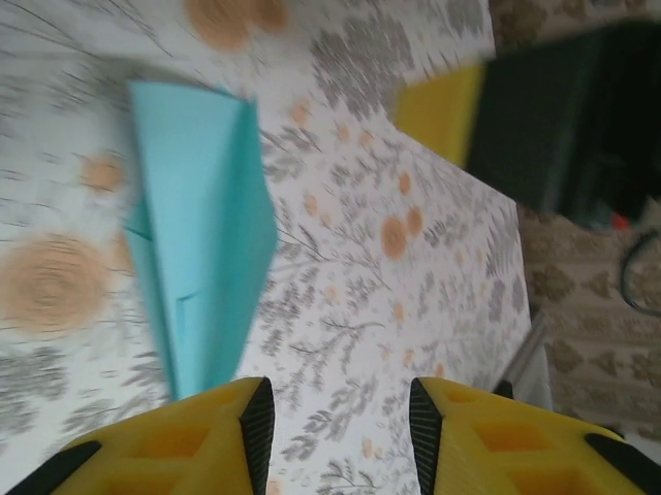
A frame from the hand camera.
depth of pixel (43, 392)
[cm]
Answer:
Close to 16.5 centimeters.
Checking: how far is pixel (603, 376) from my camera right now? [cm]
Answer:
The depth is 68.2 centimeters.
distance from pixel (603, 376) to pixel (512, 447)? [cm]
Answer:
Best guess: 77.1 centimeters.
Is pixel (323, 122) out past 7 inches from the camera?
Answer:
Yes.
